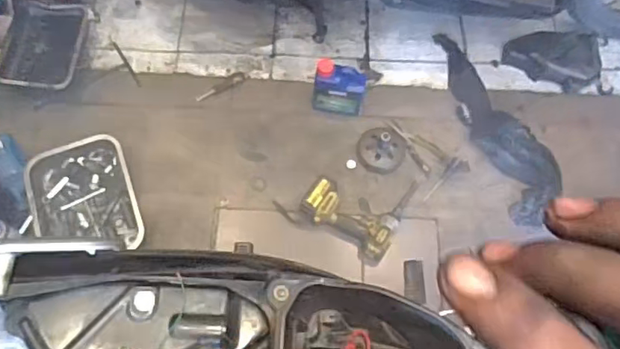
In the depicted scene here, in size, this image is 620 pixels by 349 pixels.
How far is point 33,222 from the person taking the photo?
1.50 metres

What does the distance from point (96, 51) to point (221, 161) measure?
66.5 centimetres

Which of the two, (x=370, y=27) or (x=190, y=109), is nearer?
(x=190, y=109)

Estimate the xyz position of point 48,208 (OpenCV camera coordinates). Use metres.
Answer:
(-0.740, 0.095, 1.525)

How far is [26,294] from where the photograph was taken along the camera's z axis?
0.64 m

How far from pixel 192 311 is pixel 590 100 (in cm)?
148.6

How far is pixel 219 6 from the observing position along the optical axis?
1936mm

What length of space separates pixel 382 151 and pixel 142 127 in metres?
0.73

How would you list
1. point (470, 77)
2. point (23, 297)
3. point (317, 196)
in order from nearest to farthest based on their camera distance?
1. point (23, 297)
2. point (317, 196)
3. point (470, 77)

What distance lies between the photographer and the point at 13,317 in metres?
0.65

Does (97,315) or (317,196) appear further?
(317,196)

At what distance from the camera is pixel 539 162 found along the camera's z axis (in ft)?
5.38

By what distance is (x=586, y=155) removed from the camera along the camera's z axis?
171.4cm

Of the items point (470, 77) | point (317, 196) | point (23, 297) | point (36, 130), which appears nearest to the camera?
point (23, 297)

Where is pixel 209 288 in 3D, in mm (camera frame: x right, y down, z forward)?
(-125, 142, 678)

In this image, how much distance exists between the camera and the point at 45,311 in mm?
658

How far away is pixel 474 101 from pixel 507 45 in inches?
11.48

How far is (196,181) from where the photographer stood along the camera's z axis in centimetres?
158.3

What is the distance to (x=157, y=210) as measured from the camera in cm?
154.7

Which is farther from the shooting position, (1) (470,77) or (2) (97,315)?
(1) (470,77)

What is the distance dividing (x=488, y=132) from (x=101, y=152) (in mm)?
1170

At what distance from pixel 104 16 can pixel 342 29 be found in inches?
32.64

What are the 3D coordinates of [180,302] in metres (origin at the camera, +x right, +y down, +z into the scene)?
(-0.158, 0.155, 0.663)
